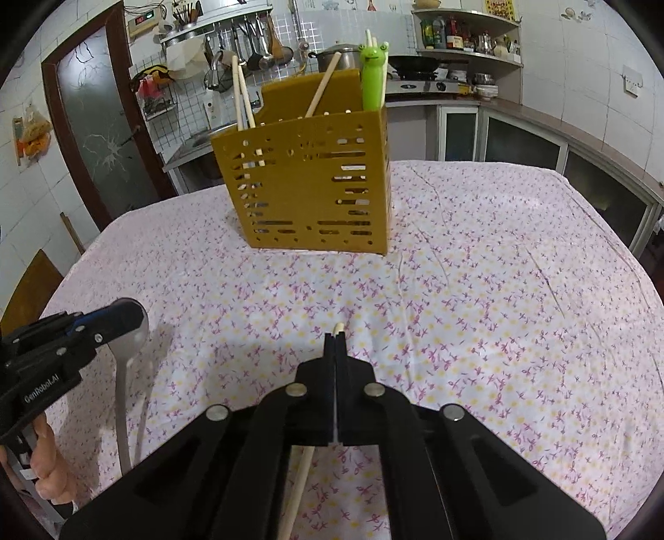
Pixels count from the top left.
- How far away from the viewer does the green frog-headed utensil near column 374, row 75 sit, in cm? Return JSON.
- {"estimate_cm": 14.5}
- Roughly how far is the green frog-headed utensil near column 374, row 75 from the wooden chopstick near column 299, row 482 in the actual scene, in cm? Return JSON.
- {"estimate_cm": 27.2}
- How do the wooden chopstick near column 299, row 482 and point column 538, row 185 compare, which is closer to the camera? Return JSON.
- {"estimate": "wooden chopstick near column 299, row 482"}
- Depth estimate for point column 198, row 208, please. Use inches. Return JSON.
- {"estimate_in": 14.9}
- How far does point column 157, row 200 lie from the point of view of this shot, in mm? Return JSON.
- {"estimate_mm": 1271}
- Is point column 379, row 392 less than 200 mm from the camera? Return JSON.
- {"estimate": true}
